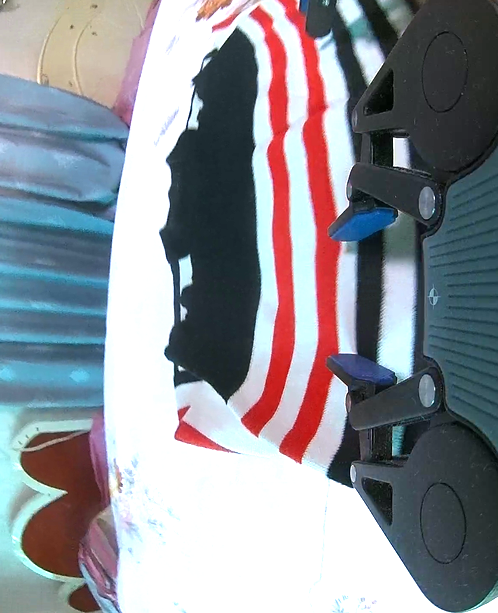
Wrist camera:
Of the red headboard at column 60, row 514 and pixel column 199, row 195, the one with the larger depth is the red headboard at column 60, row 514.
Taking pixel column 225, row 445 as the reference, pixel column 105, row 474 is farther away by 100.6 cm.
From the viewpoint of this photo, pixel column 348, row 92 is 16.5 cm away.
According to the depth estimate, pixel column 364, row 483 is 8.5 cm from the camera.
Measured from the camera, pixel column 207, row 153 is 28.8 cm away.
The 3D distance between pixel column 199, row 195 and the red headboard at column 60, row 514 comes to 169.7 cm.
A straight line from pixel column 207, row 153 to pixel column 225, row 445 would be 26.3 cm long.
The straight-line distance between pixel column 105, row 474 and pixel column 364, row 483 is 153.0 cm.
